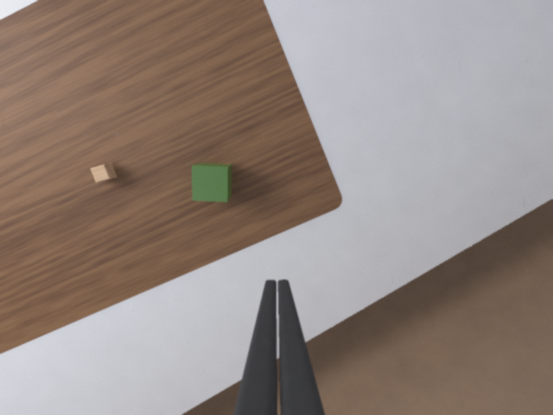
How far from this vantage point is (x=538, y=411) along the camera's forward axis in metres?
0.353

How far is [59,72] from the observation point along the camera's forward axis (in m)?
0.387

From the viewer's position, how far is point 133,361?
1.570 feet

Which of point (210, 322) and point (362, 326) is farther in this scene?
point (362, 326)

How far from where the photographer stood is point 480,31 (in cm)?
38.9

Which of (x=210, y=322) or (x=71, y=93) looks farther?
(x=210, y=322)

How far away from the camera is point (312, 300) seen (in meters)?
0.464

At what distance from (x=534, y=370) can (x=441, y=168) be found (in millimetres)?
284

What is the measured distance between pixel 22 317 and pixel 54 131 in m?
0.285

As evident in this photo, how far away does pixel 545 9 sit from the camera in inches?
15.19

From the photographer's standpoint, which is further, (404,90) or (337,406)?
(337,406)

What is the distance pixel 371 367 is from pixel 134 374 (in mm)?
399

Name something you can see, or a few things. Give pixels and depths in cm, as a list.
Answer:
- block (212, 181): 37.7 cm
- cube (103, 172): 39.5 cm

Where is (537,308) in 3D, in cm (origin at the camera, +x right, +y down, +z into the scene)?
(39.3, 15.2, 46.0)

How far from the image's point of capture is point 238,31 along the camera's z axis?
0.382 meters

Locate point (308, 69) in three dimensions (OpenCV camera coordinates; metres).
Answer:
(0.042, -0.178, 0.394)

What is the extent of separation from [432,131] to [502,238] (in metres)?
0.372

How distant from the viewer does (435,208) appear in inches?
17.24
